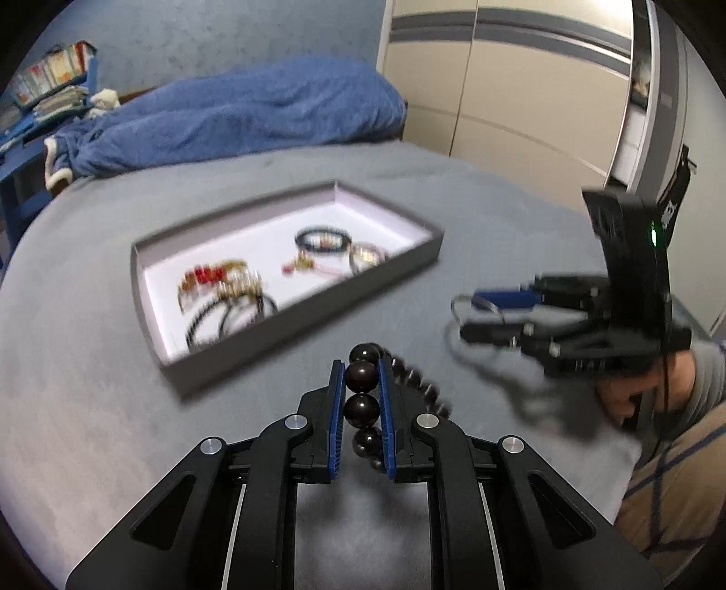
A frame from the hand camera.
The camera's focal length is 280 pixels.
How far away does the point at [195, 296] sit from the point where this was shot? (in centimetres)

around 22.2 centimetres

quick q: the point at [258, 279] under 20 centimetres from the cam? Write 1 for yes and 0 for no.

0

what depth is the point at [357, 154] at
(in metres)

around 0.763 metres

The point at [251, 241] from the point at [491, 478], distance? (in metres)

around 0.313 metres

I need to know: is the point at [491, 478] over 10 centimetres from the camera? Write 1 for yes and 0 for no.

0

